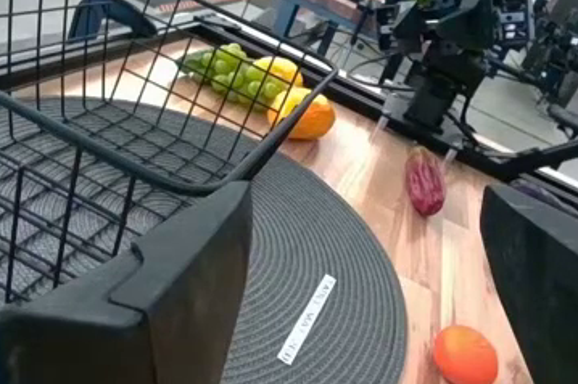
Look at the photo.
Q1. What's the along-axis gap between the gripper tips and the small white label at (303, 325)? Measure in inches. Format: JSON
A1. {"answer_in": 6.7}

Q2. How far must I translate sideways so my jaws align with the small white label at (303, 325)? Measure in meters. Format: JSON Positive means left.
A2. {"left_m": 0.028}

